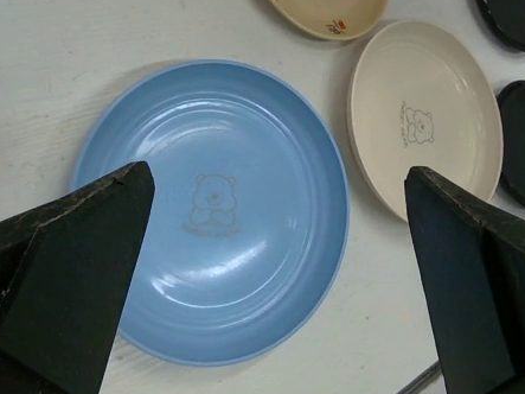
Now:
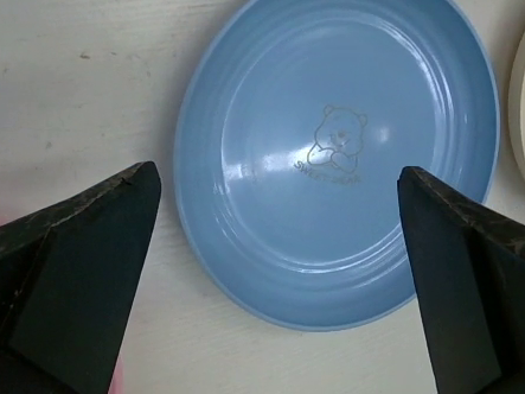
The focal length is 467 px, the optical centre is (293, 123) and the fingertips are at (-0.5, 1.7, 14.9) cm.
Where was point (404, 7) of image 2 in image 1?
[246, 90]
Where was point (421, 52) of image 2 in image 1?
[270, 122]
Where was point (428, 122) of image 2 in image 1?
[289, 175]
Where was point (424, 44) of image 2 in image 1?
[271, 115]
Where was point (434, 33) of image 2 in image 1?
[276, 106]
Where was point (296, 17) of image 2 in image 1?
[158, 111]
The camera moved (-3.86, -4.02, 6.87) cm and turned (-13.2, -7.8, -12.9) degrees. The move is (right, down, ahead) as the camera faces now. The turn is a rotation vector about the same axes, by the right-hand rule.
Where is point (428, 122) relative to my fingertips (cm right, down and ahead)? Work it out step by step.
Same point in image 1: (289, 175)
Lens distortion: small
With the camera's turn undone = (289, 175) rotated by (13.2, 7.8, 12.9) degrees = (353, 73)
Parallax in x = 353 - 428 = -75 px
Pixels from centre = 353 - 293 = 60 px
Depth = (focal length * move right - pixels from centre * move ahead) / parallax = (467 * (-3.86) - 60 * 6.87) / (-75) = (-1802.62 - 412.2) / (-75) = -2214.82 / (-75) = 29.5 cm
Right of the camera = (x - centre x) * depth / focal length = (428 - 293) * 29.5 / 467 = 8.5 cm
Down from the camera = (y - centre y) * depth / focal length = (122 - 123) * 29.5 / 467 = -0.1 cm
From the fingertips = (right, down, depth) - fingertips = (8.5, -0.1, 29.5) - (-0.5, 1.7, 14.9) = (9.0, -1.8, 14.6) cm
Would the fingertips close on that exact spot? no
